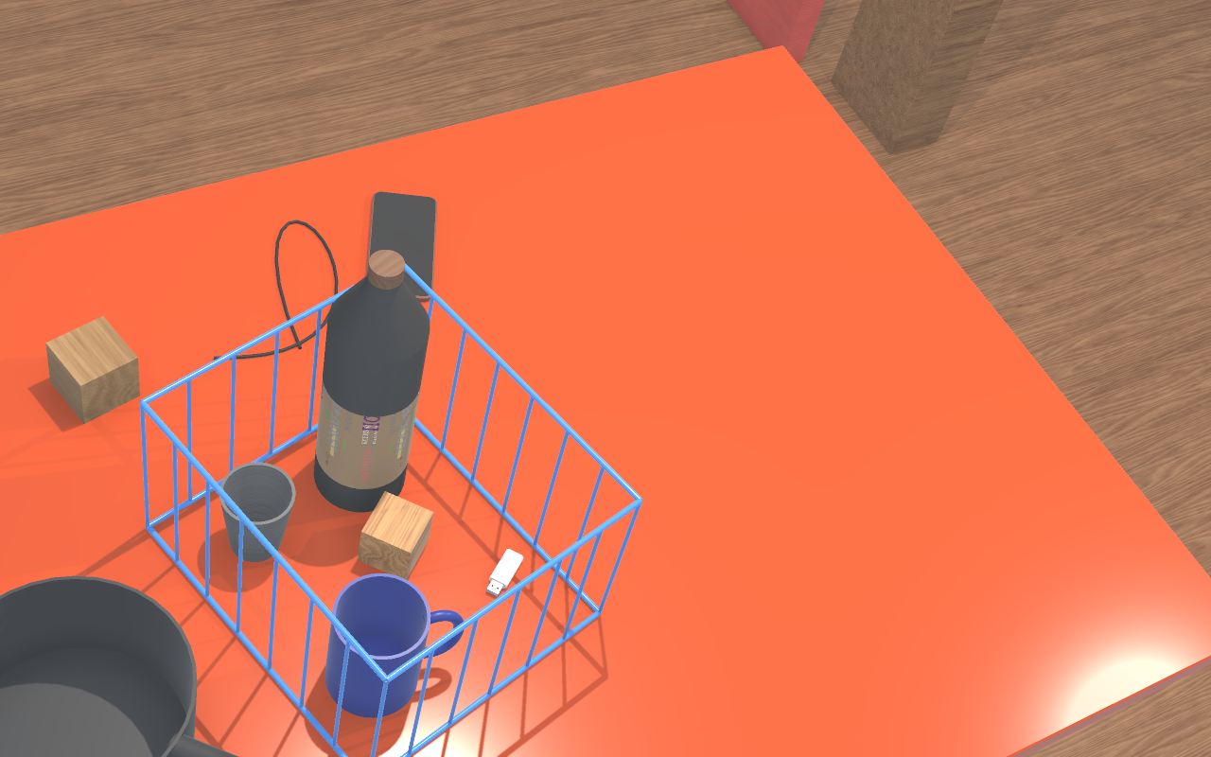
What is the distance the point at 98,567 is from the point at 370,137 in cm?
165.4

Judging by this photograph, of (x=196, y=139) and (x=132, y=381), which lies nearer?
(x=132, y=381)

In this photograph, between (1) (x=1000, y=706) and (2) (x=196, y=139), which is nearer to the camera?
(1) (x=1000, y=706)

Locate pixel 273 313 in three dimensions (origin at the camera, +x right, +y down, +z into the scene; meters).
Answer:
(-0.341, -0.067, 1.733)

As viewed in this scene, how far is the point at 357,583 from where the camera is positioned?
1440mm

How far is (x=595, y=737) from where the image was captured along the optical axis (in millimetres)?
1510

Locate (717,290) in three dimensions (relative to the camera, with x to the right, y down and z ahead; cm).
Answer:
(12.4, -9.7, 186.9)

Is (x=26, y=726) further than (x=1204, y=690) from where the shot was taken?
No

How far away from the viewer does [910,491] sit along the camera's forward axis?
5.733 feet

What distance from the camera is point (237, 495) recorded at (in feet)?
5.051

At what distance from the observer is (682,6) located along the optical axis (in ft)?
11.327

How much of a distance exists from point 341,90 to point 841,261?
57.63 inches

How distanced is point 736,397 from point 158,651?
65.8 cm

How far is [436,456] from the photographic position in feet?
5.456

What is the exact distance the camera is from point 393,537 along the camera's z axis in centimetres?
153.8

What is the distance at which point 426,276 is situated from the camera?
1.791 m

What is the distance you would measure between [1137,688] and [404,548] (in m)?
0.730
